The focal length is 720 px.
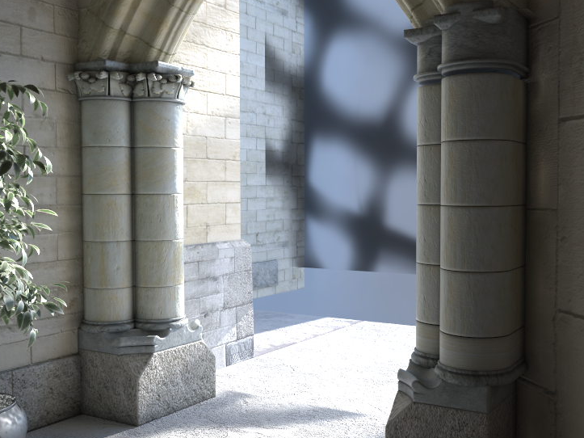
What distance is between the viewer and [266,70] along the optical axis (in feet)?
17.2

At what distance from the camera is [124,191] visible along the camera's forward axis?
3550 millimetres

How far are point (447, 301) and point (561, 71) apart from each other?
905mm

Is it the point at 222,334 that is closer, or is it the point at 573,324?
the point at 573,324

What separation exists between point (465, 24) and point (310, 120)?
8.59 ft

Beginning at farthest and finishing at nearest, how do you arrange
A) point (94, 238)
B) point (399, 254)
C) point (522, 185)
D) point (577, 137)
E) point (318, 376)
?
point (399, 254) → point (318, 376) → point (94, 238) → point (522, 185) → point (577, 137)

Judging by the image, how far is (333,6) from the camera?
194 inches

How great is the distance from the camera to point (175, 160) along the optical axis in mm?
3604

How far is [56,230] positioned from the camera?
11.4ft

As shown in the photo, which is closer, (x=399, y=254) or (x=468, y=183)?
(x=468, y=183)

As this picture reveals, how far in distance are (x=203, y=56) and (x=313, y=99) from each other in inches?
37.6

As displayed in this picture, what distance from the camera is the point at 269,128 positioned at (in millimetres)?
5241

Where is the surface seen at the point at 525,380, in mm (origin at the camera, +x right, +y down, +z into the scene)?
(900, 621, 2716)

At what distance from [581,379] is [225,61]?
3.01 metres

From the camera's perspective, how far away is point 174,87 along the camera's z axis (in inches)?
140

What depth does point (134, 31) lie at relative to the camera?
11.6 feet

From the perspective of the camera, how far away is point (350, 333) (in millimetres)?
5578

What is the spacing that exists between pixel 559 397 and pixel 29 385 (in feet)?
7.63

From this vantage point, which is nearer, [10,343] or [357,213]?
[10,343]

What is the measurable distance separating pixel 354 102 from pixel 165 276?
6.47ft

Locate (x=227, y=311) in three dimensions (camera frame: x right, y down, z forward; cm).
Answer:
(-41, 59, 455)

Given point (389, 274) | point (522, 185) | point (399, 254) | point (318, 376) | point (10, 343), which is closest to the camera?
point (522, 185)

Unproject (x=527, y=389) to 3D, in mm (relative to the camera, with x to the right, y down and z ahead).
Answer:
(902, 653, 2706)
